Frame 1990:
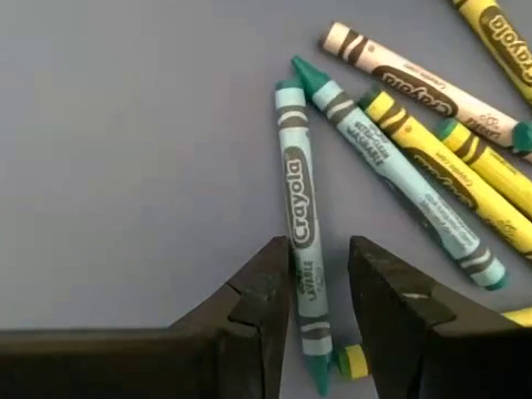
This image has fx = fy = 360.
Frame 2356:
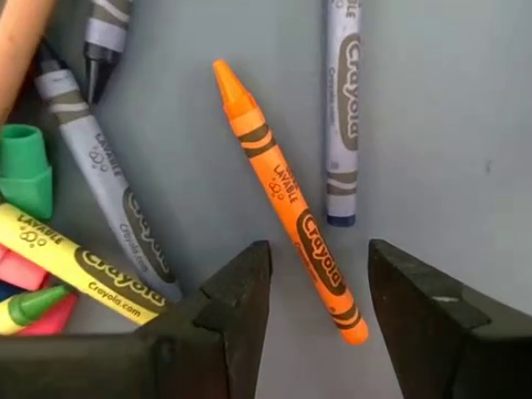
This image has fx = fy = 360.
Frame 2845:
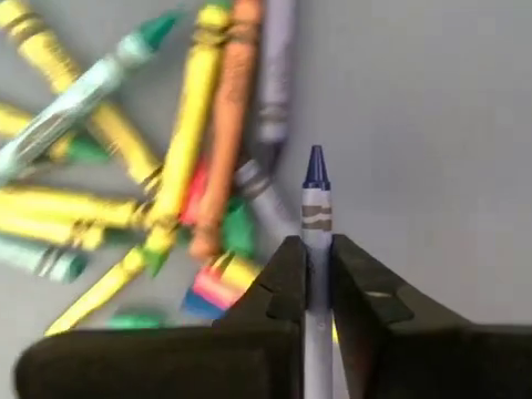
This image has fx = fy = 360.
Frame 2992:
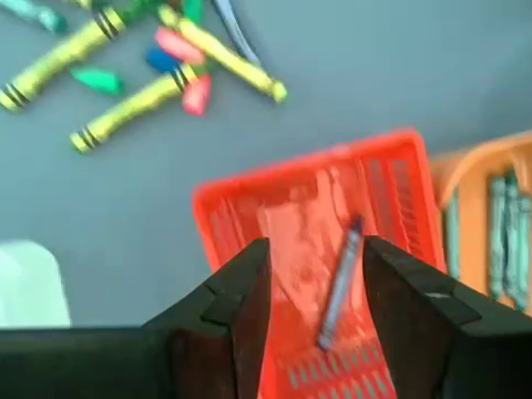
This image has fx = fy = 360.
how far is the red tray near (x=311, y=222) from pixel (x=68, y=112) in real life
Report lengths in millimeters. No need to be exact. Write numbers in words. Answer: One hundred fifty-three millimetres.
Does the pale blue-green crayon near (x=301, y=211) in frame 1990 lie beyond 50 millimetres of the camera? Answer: Yes.
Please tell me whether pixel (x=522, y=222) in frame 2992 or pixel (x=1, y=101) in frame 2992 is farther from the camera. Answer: Pixel (x=522, y=222) in frame 2992.
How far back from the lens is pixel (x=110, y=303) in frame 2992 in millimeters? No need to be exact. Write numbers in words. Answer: Two hundred twenty-four millimetres.
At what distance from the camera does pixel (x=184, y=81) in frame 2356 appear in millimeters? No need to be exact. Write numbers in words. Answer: Ninety-two millimetres.
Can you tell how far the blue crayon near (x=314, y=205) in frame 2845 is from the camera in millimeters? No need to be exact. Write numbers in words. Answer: Ninety-eight millimetres.
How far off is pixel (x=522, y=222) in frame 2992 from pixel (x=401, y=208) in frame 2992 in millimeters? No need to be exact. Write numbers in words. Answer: One hundred six millimetres.
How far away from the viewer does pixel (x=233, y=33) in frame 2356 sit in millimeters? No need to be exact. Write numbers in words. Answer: Ninety millimetres.
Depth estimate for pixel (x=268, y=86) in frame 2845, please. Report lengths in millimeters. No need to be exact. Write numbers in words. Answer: One hundred ten millimetres.
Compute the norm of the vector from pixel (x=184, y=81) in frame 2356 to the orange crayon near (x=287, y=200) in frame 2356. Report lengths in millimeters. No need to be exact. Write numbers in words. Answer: Forty millimetres.
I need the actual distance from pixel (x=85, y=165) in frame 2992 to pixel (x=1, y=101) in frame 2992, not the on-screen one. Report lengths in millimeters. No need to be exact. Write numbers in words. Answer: Fifty-one millimetres.
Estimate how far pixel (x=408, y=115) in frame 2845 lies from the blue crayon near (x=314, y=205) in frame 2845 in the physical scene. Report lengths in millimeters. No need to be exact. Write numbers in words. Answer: Forty-five millimetres.
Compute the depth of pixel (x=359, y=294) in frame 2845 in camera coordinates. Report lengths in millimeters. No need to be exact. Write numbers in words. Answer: Seventy-two millimetres.
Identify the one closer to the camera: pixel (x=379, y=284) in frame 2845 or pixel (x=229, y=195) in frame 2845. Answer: Pixel (x=379, y=284) in frame 2845.
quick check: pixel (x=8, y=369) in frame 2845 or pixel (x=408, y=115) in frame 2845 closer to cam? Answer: Pixel (x=408, y=115) in frame 2845.
